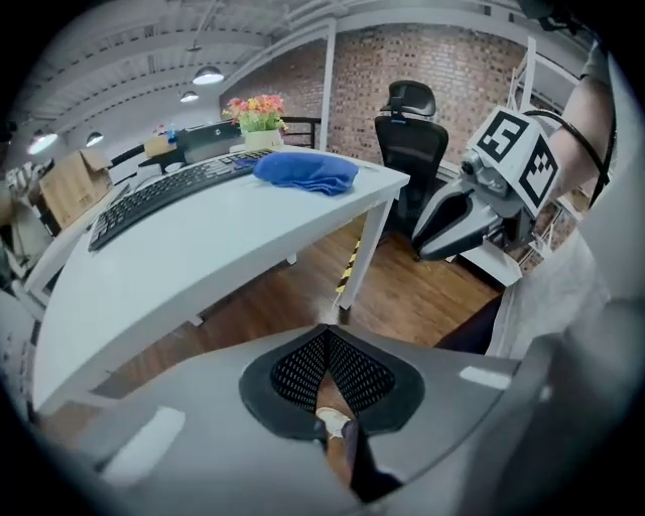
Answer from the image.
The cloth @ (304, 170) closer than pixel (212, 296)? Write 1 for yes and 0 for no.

0

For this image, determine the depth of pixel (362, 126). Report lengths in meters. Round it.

I'd estimate 1.61 m.

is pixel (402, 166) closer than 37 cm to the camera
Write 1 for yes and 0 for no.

0

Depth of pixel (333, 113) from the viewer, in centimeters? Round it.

I'd say 173 cm.

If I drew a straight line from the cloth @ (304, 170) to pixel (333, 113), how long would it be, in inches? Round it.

Somewhere around 97 in.

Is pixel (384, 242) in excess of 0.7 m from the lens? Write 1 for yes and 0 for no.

1

